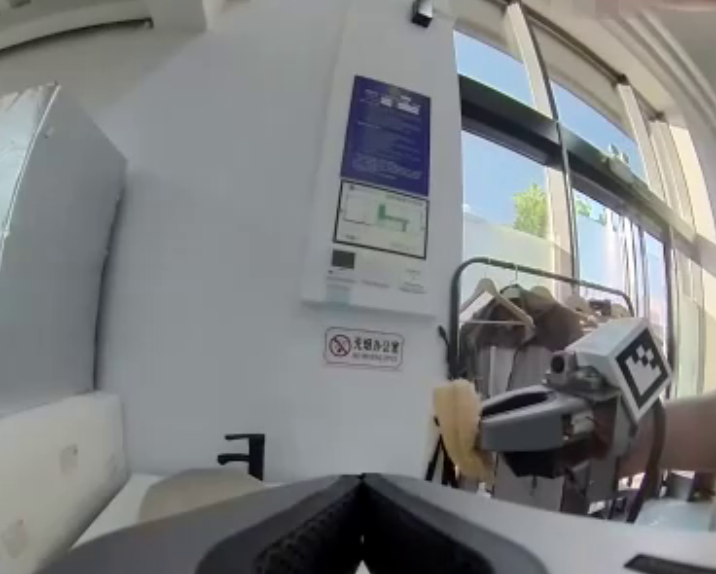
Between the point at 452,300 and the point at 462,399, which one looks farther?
the point at 452,300

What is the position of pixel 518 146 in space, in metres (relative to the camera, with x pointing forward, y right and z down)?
(1.646, 0.991, -0.901)

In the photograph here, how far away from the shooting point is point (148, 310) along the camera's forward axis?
74.0 cm

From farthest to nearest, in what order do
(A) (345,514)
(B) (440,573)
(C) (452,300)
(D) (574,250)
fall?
(D) (574,250), (C) (452,300), (A) (345,514), (B) (440,573)

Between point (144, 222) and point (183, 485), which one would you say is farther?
point (144, 222)

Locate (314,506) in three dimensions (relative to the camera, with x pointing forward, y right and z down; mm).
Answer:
(72, -13, 65)

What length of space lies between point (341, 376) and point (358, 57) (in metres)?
1.206

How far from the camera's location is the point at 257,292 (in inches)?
32.79

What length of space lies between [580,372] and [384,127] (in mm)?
1009

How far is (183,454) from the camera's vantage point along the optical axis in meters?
0.688

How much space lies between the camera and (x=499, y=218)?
5.057 ft

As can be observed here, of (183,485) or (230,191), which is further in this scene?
(230,191)

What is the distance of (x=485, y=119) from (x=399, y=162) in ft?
3.225

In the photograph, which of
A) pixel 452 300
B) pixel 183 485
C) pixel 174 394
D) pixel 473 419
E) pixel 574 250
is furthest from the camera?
pixel 574 250

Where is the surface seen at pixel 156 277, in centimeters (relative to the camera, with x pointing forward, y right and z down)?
(76.2, -58.5, -4.2)

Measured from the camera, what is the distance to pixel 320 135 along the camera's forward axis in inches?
37.61

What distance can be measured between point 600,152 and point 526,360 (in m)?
2.012

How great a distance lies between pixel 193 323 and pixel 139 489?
1.573ft

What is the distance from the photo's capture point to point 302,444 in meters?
0.780

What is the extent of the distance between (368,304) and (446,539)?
0.806m

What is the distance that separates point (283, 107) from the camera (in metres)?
0.942

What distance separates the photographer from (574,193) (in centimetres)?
167.5

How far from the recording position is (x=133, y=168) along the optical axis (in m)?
0.791
